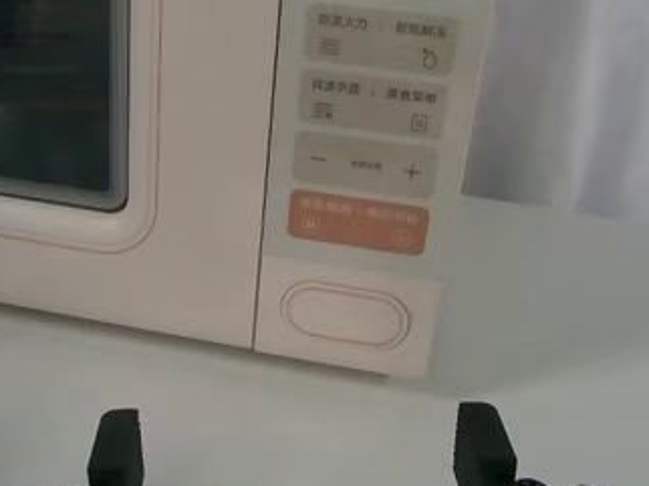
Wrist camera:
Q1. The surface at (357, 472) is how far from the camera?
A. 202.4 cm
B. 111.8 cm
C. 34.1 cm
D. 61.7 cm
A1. C

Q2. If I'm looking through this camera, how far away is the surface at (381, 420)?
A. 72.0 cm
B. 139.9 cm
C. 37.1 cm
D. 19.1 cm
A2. C

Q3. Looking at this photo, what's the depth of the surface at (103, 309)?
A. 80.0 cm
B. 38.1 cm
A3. B

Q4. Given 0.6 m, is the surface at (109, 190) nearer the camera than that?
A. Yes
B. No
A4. A

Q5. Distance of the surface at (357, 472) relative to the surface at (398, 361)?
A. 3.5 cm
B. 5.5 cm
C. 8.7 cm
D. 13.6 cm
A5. B

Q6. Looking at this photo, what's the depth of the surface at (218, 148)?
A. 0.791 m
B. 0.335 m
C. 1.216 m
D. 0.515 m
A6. B

